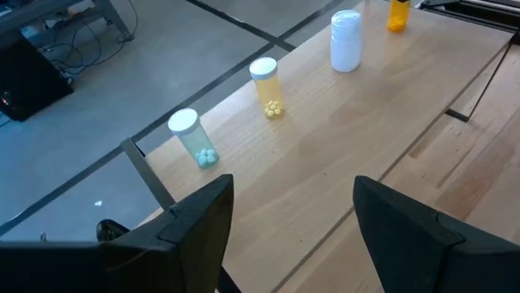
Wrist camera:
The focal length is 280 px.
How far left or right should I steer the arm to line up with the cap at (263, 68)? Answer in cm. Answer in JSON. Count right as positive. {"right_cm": -2.0}
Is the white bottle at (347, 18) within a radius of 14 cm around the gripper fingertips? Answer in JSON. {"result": false}
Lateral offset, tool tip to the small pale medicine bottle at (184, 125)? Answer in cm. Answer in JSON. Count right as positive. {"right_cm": -8.5}
